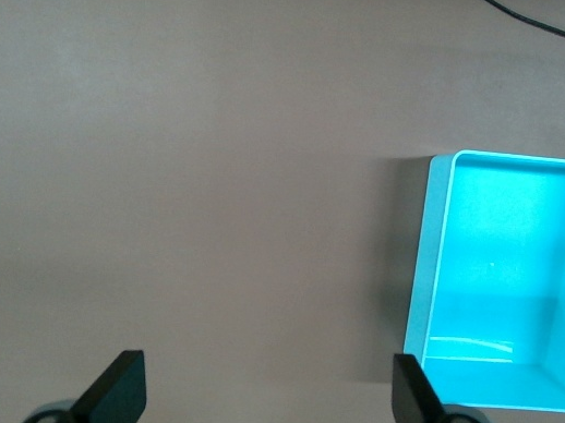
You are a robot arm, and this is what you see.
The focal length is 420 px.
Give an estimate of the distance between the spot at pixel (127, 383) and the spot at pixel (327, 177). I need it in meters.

about 0.458 m

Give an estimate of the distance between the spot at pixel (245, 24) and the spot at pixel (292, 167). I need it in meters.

about 0.191 m

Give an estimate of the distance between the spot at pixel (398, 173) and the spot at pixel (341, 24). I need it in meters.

about 0.209 m

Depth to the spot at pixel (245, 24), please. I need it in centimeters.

about 53.4 cm

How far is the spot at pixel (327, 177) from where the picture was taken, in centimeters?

about 57.0 cm

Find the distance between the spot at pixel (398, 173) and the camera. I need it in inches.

about 22.4 in

